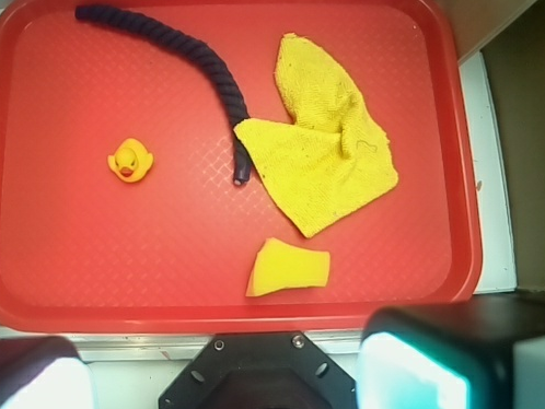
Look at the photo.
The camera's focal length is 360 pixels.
Operator: I'd like the distance from the camera to the towel at (328,138). Tell me briefly.
Robot: Its depth is about 11.8 inches.
Operator: Tell me how far into the scene the surface at (413,233) sits, measured from the camera. Tell me briefly.
Robot: Maybe 12.4 inches.
Operator: How far is the surface at (23,145) from where the picture was taken? Tell me briefly.
Robot: 11.1 inches or so.
